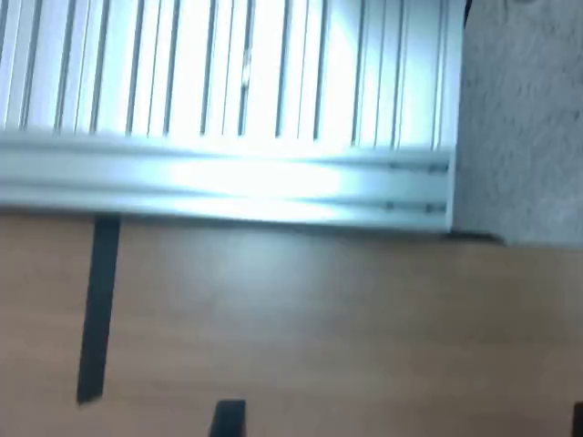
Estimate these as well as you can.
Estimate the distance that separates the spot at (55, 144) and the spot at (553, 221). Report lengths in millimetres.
1032 mm
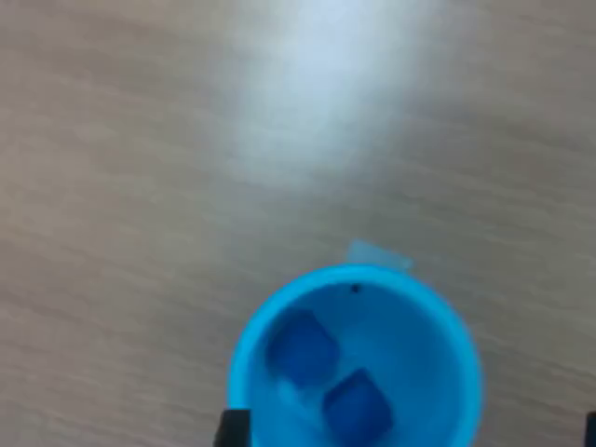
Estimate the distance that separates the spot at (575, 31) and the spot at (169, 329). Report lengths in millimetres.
259 mm
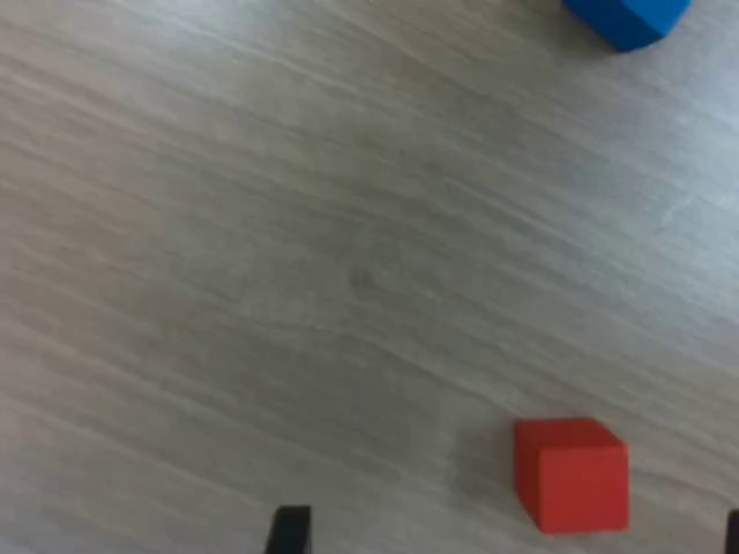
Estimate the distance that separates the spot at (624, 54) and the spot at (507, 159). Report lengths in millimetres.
46 mm
